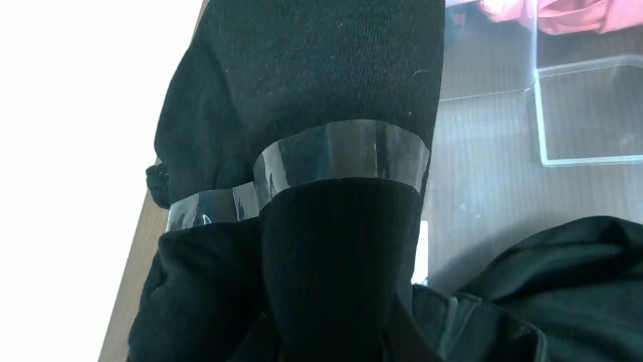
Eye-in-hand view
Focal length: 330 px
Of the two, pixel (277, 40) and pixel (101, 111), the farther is pixel (101, 111).
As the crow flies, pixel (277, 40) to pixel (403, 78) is 0.042m.
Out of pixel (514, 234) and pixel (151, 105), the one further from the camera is pixel (151, 105).
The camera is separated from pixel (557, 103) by 0.232m.
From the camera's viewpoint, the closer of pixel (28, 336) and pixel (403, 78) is pixel (403, 78).
